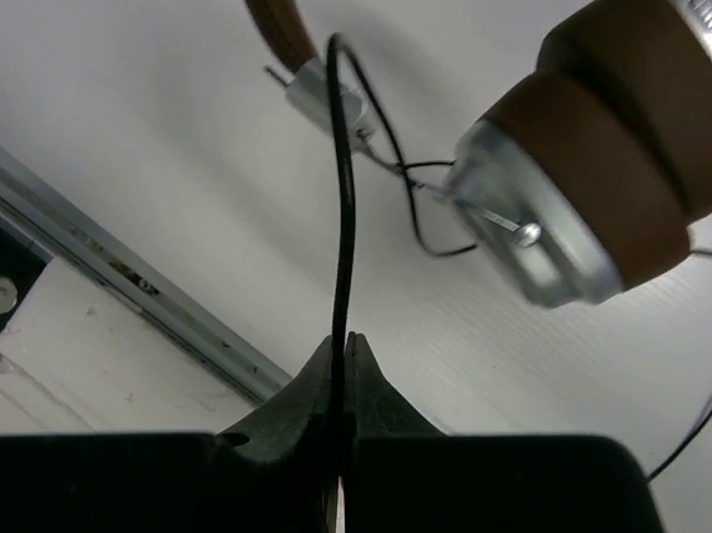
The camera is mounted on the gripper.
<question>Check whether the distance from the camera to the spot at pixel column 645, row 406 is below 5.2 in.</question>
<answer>Nope.</answer>
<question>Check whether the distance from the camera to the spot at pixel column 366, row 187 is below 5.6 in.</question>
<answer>Nope.</answer>
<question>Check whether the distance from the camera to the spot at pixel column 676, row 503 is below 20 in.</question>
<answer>Yep.</answer>
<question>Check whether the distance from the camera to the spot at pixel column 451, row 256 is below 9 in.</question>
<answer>Nope.</answer>
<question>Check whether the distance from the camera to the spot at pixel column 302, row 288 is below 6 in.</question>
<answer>Nope.</answer>
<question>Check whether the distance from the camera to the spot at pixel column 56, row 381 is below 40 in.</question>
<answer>Yep.</answer>
